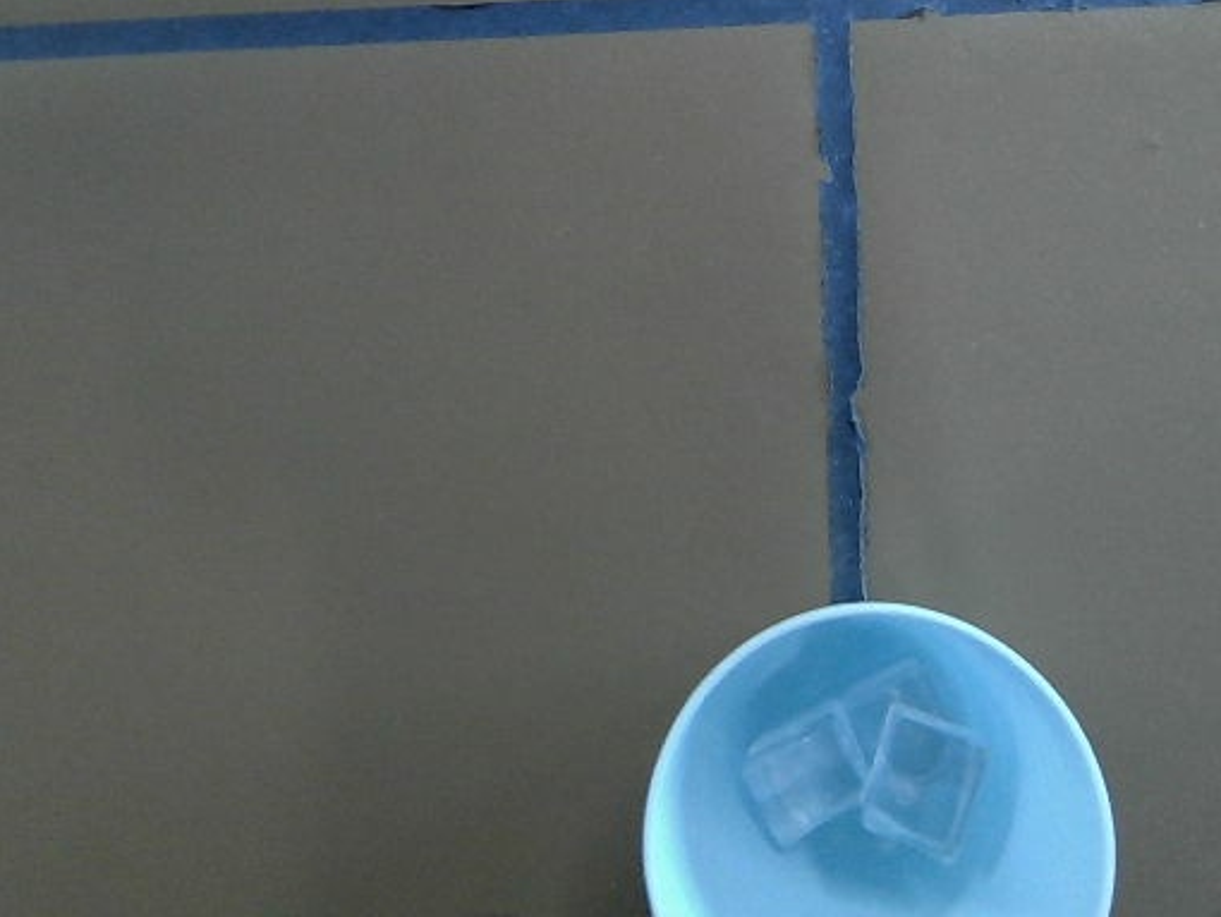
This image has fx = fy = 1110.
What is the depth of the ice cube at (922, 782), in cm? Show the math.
Actual size ≈ 2.7 cm
Endpoints: (903, 842), (942, 721)
Size in pixels = √((942 - 903)² + (842 - 721)²) = 127 px
Depth = focal length · actual size / size in pixels = 1110 · 2.7 / 127 = 23.6 cm
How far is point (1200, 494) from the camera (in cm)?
26.7
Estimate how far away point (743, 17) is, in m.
0.288
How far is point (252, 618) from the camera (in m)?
0.275
